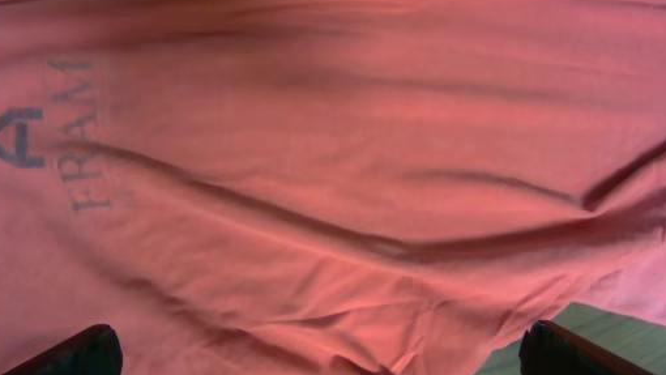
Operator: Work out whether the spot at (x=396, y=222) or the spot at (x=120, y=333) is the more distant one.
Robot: The spot at (x=396, y=222).
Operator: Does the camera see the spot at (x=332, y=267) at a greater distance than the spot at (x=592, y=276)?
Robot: Nope.
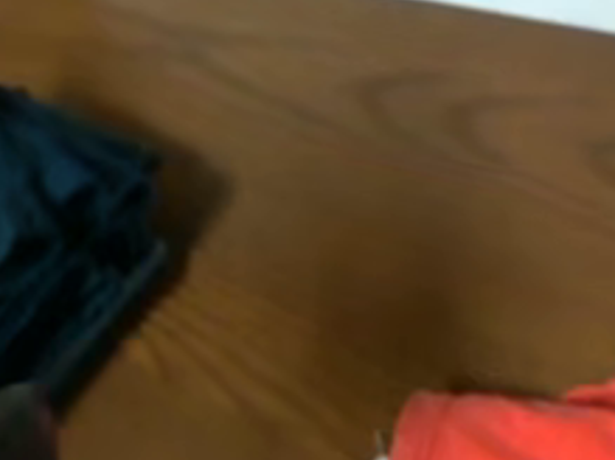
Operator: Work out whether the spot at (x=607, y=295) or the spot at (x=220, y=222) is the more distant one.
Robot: The spot at (x=220, y=222).
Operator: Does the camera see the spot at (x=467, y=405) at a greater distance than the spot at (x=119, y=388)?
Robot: Nope.
